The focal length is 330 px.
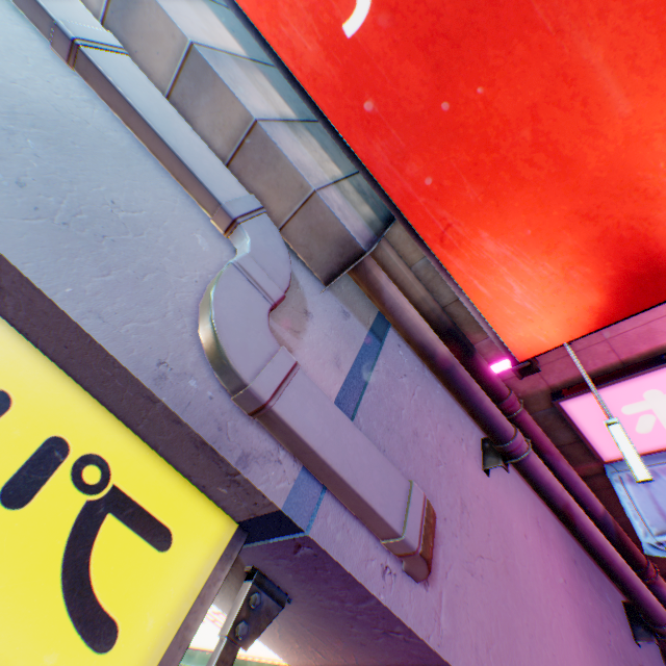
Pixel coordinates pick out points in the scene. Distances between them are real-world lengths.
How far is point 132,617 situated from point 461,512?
1.93 meters

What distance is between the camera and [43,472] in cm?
121

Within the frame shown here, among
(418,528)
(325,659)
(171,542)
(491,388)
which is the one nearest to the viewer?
(171,542)

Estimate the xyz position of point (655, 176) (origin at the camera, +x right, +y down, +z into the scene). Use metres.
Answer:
(1.61, -0.78, 1.66)

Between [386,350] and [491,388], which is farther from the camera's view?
[491,388]

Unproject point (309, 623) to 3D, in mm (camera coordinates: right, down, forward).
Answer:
(-138, 1708, 1956)

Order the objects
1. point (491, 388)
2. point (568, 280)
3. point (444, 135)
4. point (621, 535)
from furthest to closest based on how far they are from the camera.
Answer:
point (621, 535) > point (491, 388) > point (568, 280) > point (444, 135)

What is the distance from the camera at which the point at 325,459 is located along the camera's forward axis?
56.7 inches

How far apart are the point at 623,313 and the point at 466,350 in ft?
3.60

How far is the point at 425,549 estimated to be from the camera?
1.59 m

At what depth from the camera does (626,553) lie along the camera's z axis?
135 inches

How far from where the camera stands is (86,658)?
1069mm

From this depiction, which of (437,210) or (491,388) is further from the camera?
(491,388)

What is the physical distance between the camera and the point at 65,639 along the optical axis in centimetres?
106

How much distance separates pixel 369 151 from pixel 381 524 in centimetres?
205

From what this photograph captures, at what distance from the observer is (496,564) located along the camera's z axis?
2.25 m

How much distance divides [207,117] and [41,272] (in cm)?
138

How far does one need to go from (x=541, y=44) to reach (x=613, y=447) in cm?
343

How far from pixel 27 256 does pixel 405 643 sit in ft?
7.72

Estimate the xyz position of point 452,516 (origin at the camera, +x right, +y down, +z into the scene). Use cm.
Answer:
(78, 119, 217)

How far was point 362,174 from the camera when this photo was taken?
7.02 feet

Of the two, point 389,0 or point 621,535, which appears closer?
point 389,0

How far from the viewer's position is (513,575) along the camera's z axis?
2.33 meters
